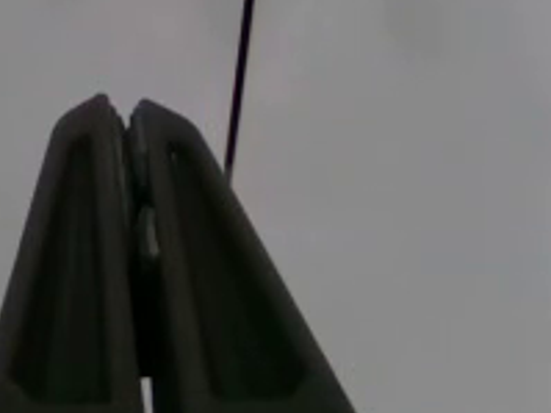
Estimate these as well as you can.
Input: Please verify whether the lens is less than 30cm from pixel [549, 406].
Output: no
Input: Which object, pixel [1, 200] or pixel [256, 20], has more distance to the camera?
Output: pixel [1, 200]
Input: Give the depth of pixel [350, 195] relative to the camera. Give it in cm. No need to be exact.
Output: 47
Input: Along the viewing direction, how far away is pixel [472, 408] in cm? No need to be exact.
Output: 60
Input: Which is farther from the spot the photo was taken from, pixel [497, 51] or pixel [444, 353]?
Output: pixel [444, 353]
